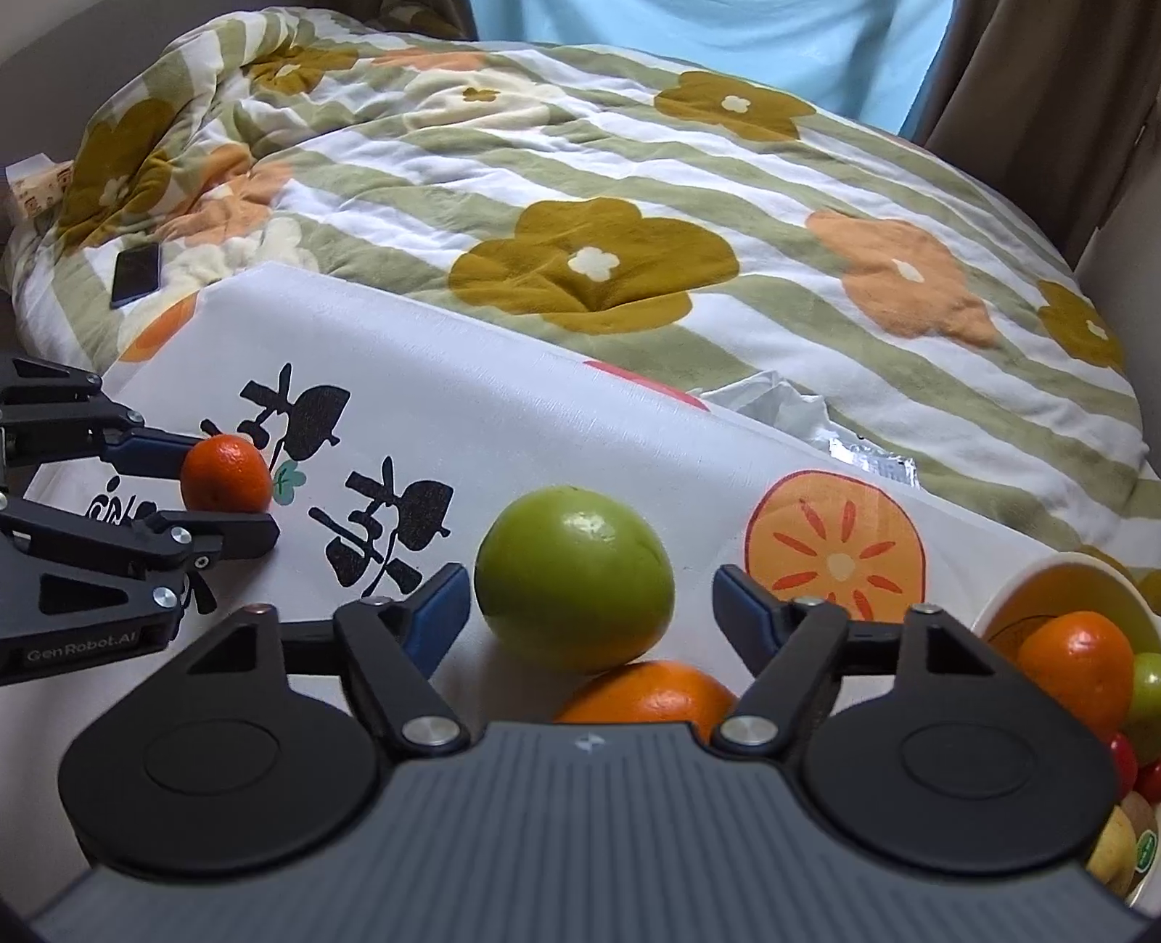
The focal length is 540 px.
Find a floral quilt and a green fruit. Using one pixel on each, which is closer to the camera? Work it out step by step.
Floral quilt: pixel (691, 227), depth ≈ 58.8 cm
Green fruit: pixel (574, 577), depth ≈ 13.0 cm
Depths: 13.0 < 58.8
Closer: green fruit
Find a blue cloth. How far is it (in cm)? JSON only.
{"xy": [852, 56], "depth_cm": 94.9}
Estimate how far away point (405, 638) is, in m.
0.094
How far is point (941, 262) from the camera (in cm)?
62.0
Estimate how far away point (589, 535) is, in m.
0.135
